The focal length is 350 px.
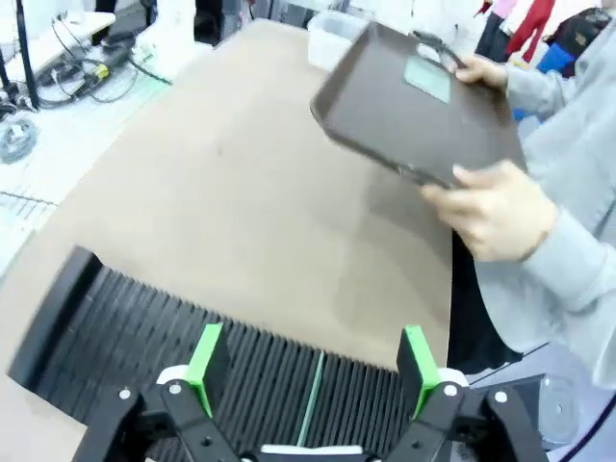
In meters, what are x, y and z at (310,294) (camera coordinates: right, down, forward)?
(0.004, 0.069, 0.438)

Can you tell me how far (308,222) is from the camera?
0.501 m

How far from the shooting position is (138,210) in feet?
1.471

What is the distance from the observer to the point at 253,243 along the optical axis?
461 mm

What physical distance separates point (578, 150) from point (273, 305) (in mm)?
447

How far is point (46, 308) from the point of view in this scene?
297 mm

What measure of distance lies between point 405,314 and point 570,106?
40.3 cm

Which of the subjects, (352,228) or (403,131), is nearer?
(403,131)

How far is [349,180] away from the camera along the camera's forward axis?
572mm

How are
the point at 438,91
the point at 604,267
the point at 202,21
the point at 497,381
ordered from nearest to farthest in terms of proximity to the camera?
the point at 604,267, the point at 438,91, the point at 497,381, the point at 202,21

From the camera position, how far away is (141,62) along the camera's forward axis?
2.710 ft

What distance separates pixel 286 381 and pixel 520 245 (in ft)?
0.902

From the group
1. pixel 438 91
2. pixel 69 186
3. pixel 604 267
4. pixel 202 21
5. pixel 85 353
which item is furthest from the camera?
pixel 202 21

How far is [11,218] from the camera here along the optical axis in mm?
503

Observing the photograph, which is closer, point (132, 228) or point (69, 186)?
point (132, 228)

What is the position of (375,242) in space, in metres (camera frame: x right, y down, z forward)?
(0.103, 0.003, 0.510)

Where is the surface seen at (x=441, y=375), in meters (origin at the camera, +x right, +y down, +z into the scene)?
(0.044, 0.044, 0.101)

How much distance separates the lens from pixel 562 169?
36.6 centimetres

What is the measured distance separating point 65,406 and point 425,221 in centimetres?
57.8

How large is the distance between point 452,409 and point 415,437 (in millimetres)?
16

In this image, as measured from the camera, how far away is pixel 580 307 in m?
0.269

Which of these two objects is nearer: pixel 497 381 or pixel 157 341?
pixel 157 341

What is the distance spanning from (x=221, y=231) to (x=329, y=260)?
0.153m
